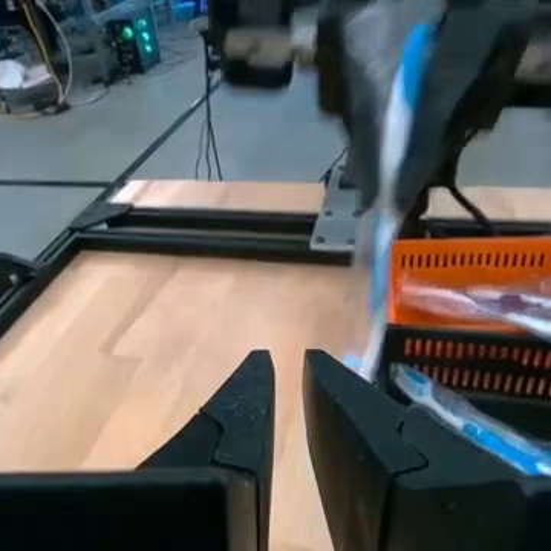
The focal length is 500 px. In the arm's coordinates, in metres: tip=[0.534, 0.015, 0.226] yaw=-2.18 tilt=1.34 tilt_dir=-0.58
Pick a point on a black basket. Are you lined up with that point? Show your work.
Black basket: at (541, 414)
Going straight down, the gripper lands: below the image
Error right in the image ≈ 0.172 m
Error up in the image ≈ 0.148 m
Image right, in the arm's axes = (cos(yaw), sin(yaw)) = (cos(-2.18), sin(-2.18)) = (-0.572, -0.820)
Image up, in the arm's axes = (-sin(yaw), cos(yaw)) = (0.820, -0.572)
Move = error right × image right + error up × image up = 0.172 × (-0.572, -0.820) + 0.148 × (0.820, -0.572) = (0.023, -0.226) m
New position = tip + move = (0.534, 0.015) + (0.023, -0.226) = (0.557, -0.211) m
Length of the move = √(0.023² + (-0.226)²) = 0.227 m
Lined up (within 0.02 m)? 0.227 ≥ 0.02, so no
